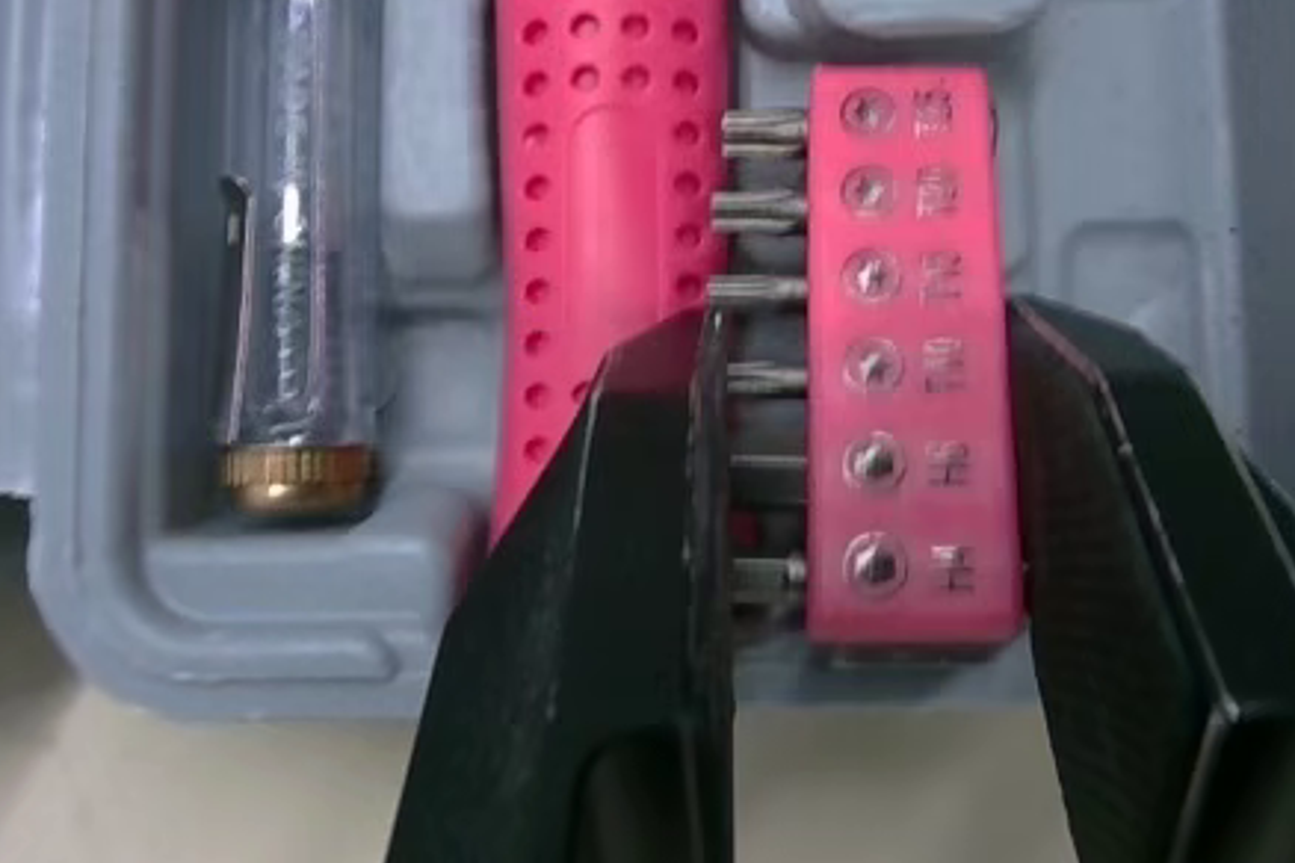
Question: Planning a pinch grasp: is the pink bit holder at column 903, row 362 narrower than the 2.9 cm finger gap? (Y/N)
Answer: Y.

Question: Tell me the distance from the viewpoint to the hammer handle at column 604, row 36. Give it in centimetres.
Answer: 9.9 cm.

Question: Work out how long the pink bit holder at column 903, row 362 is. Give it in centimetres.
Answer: 4.8 cm.

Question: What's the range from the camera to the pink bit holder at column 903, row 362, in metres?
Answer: 0.092 m.

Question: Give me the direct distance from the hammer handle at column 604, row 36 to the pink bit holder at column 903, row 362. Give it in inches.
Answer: 1.5 in.

